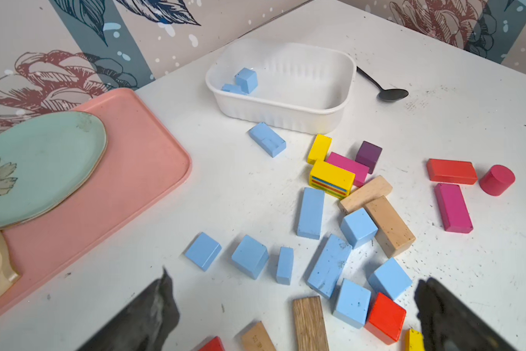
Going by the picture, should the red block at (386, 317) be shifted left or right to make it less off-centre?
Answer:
left
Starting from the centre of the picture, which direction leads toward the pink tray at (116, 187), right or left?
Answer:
left
